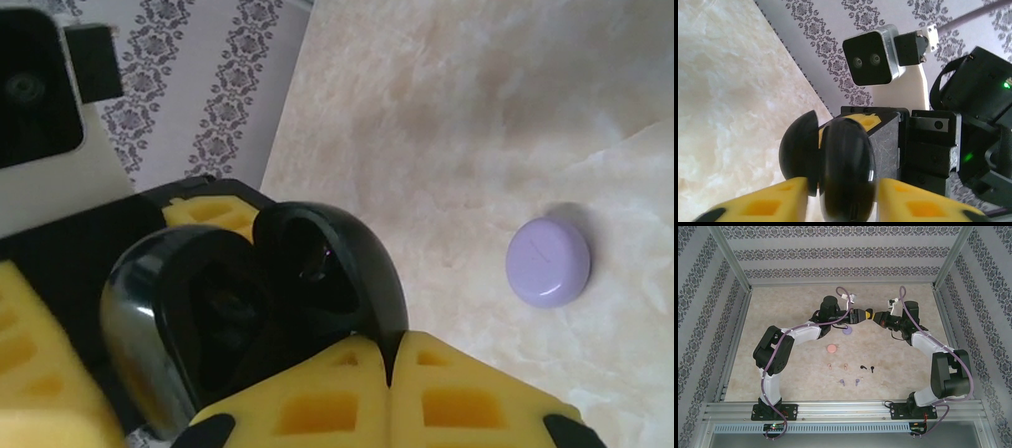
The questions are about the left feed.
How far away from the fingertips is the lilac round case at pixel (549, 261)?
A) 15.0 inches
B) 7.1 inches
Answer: B
